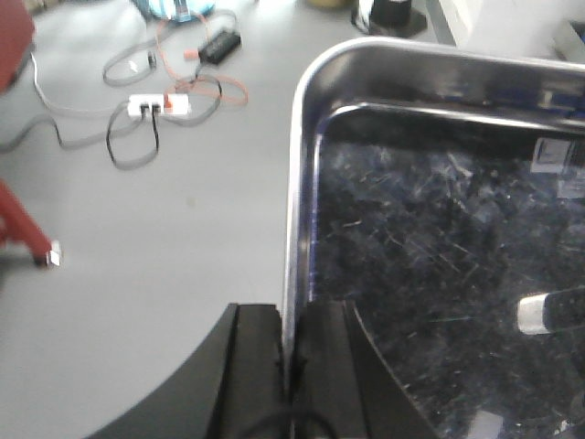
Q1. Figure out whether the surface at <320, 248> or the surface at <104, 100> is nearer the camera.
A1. surface at <320, 248>

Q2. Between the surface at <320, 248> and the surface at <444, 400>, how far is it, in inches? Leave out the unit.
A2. 3.0

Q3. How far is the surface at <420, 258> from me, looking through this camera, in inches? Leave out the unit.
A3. 7.7

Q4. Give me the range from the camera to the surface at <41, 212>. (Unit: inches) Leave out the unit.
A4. 62.2

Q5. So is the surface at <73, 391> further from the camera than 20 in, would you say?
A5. Yes.

